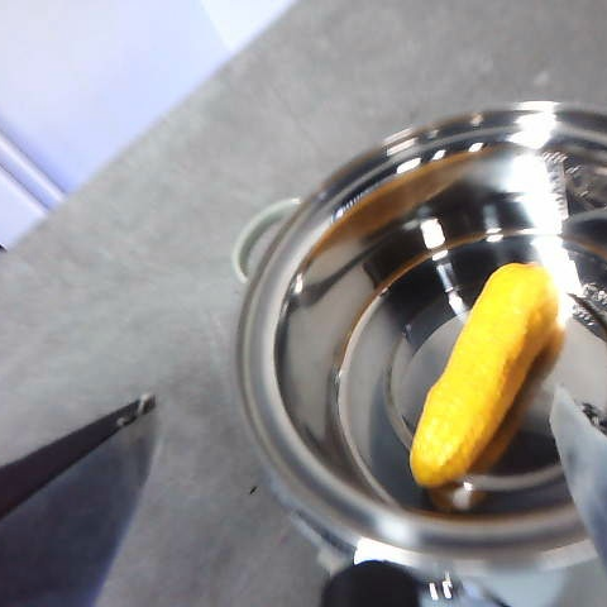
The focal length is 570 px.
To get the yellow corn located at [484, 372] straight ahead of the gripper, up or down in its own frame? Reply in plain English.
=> For pointing at the yellow corn located at [484, 372], the required vertical shift in gripper coordinates is down.
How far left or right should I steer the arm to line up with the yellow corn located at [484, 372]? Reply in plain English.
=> The left/right gap between the gripper fingers and the yellow corn located at [484, 372] measures 2.4 inches to the right.
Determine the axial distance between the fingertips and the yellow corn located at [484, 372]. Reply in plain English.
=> In the pointing direction, the distance still to close between the jaws and the yellow corn located at [484, 372] is 5.3 inches.
